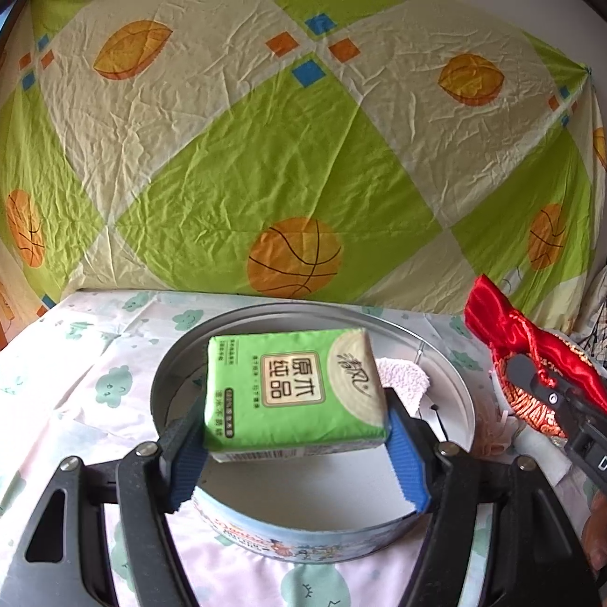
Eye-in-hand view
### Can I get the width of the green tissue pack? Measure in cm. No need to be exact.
6 cm

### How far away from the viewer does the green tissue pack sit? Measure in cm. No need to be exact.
10 cm

